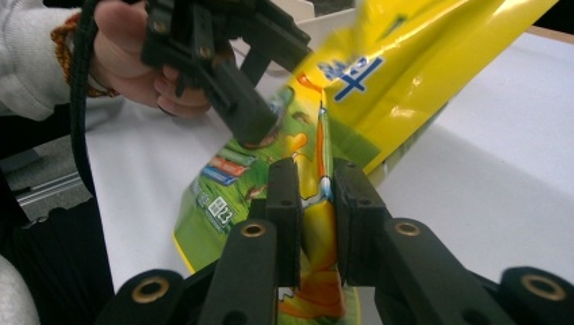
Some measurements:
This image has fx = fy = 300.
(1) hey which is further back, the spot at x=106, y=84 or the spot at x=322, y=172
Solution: The spot at x=106, y=84, I'd say.
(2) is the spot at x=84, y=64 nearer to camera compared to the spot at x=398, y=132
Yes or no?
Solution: No
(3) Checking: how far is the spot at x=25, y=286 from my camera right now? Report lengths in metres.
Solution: The camera is 0.223 m from the spot at x=25, y=286.
